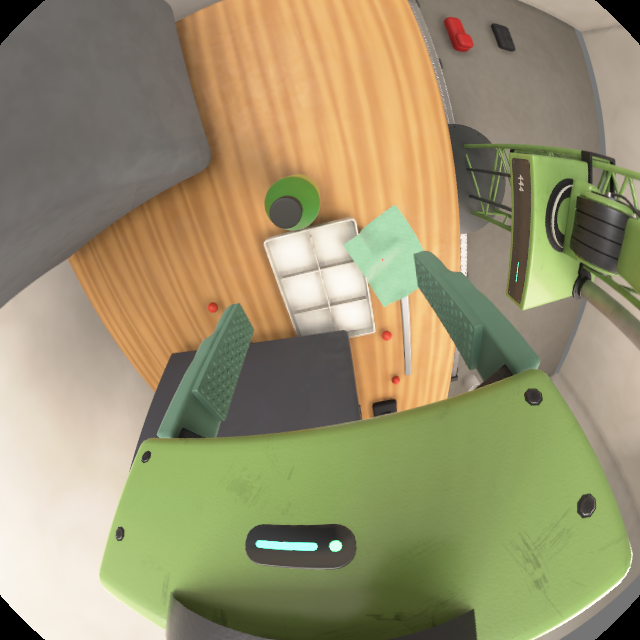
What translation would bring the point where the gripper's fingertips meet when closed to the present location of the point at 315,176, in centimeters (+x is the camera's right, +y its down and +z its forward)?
(-1.4, -27.8, 31.8)

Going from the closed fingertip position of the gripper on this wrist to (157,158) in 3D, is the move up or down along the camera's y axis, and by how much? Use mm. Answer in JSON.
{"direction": "up", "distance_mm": 199}

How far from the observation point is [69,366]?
2.368 ft

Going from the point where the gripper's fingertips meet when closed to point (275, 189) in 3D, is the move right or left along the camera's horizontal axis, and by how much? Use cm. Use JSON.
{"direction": "left", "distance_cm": 6.7}

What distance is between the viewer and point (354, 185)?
0.47m

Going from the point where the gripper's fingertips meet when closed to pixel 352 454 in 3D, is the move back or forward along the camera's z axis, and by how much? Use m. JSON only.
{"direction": "back", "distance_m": 0.104}

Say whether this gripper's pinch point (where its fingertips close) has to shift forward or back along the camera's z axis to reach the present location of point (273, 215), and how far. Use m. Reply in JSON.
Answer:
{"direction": "forward", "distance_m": 0.141}

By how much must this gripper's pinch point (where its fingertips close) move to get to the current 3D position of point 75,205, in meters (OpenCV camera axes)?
(-0.261, -0.105, 0.013)

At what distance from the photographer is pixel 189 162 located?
332mm

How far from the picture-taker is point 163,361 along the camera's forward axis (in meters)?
0.75

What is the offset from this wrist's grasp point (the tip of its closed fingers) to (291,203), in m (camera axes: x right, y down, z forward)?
(-0.038, -0.123, 0.133)

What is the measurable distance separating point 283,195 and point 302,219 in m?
0.04

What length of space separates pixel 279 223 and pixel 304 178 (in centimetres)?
11.5

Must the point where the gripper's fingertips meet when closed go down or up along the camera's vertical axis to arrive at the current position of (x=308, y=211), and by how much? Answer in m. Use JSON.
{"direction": "up", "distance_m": 0.136}

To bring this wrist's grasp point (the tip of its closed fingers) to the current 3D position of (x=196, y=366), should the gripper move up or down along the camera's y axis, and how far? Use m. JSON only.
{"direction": "down", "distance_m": 0.036}

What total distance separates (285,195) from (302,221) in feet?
0.16

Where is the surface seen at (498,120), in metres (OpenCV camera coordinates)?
(0.957, -1.070, 0.819)

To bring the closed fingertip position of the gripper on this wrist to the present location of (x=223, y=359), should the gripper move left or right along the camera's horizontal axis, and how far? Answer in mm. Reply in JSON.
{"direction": "left", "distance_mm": 51}

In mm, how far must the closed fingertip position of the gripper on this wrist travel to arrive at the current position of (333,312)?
501

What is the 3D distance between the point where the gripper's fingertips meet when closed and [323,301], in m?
0.48
